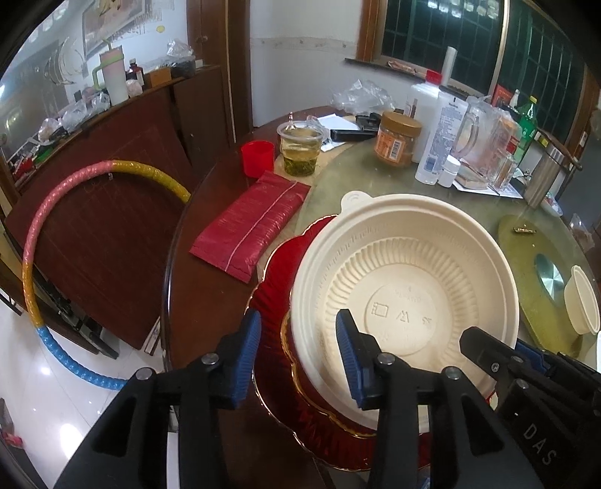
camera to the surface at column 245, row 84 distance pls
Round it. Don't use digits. One hundred twenty-one centimetres
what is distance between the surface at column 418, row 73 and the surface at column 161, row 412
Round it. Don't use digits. One hundred seventy centimetres
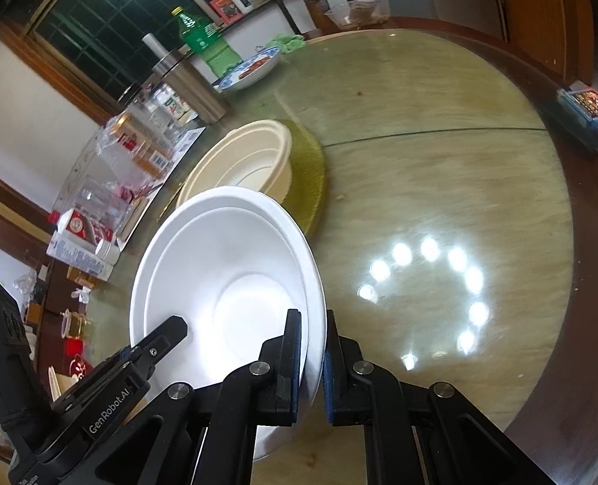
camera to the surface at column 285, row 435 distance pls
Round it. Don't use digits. Nine centimetres
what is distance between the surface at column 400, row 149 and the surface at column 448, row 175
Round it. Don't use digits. Six centimetres
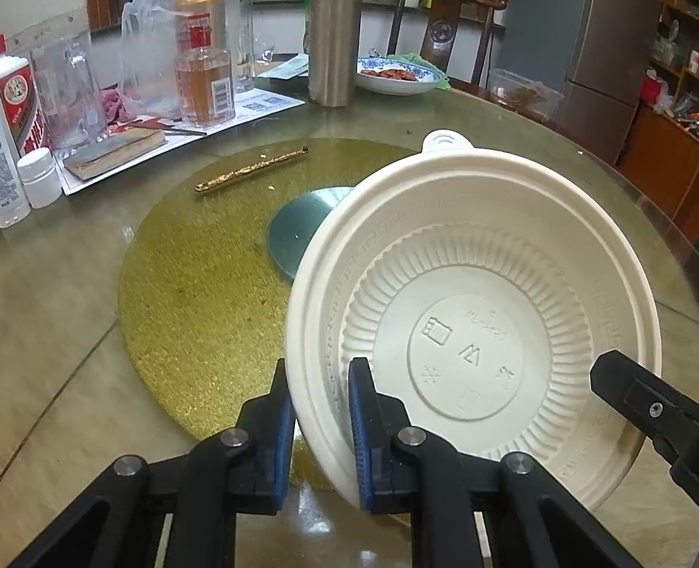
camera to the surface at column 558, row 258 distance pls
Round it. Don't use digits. Fourteen centimetres
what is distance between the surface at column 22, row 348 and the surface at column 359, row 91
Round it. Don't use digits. Fifty-seven centimetres
